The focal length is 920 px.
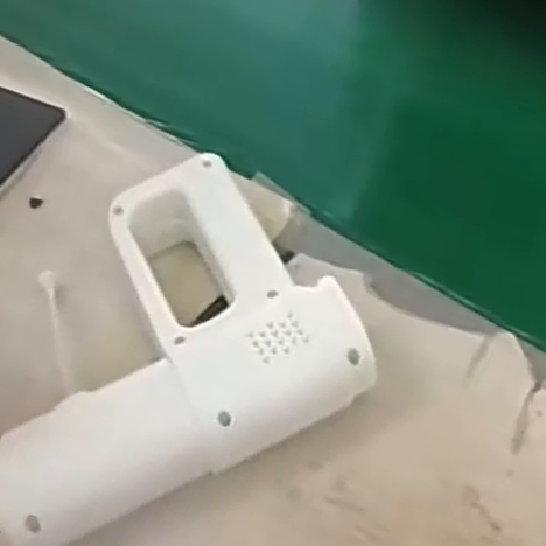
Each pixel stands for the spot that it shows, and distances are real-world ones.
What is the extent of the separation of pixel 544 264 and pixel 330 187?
0.723 feet

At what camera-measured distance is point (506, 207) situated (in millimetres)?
866

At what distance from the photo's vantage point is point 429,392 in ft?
1.742

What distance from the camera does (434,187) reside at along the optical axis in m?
0.854

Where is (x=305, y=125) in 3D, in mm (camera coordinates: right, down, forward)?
(29, -133, 830)

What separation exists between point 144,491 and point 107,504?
0.78 inches

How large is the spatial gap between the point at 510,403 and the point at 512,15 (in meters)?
0.564

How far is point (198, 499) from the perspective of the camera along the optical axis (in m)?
0.494

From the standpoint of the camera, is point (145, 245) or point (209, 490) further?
point (145, 245)

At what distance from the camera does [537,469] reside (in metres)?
0.497

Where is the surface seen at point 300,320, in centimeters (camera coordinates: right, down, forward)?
(1.5, 2.5, 49.0)

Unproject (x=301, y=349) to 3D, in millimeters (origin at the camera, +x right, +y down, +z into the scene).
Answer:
(15, 40, 483)

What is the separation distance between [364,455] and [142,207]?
0.673 ft

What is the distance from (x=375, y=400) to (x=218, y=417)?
104 mm

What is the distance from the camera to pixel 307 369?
48.3 centimetres

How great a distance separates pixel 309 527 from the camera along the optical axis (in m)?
0.488

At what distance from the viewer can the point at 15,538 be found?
44.5 centimetres

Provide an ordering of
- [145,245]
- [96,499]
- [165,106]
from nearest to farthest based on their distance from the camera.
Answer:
[96,499] → [145,245] → [165,106]

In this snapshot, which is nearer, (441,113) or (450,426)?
(450,426)

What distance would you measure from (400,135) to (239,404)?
0.459 metres

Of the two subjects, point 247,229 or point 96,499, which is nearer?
point 96,499

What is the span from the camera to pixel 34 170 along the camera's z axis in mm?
673

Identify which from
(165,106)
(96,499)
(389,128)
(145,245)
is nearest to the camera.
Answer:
(96,499)
